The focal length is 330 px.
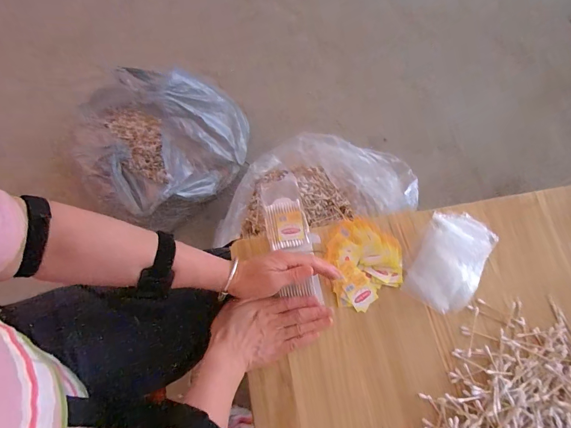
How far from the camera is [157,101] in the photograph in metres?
0.863

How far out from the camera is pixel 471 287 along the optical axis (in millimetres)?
453

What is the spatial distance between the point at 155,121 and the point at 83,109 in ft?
0.778

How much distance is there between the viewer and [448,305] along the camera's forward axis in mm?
448

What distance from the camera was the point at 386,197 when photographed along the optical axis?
0.884m

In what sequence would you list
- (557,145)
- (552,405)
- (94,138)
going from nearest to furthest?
(552,405) → (94,138) → (557,145)

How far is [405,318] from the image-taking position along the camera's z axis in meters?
0.449

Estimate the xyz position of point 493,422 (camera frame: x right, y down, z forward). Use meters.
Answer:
(0.251, 0.252, 0.396)

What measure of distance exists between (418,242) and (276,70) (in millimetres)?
900

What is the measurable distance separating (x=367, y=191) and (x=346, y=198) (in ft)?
0.194

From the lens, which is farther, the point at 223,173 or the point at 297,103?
the point at 297,103

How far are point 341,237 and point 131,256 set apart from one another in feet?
0.908

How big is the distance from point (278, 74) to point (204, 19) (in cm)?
28.9

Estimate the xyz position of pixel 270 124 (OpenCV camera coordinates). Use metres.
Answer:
(-0.055, -0.336, 1.232)

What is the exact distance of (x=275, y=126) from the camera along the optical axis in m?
1.230

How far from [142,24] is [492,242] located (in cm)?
118.2

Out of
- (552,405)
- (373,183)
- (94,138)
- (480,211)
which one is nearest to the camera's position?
(552,405)

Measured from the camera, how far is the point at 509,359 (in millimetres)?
431

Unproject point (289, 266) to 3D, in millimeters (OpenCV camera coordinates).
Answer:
(5, 64, 403)

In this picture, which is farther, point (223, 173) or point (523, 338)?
point (223, 173)

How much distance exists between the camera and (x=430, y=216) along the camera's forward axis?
1.586ft

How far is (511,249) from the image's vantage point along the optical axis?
0.496m

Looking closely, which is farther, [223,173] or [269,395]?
[223,173]
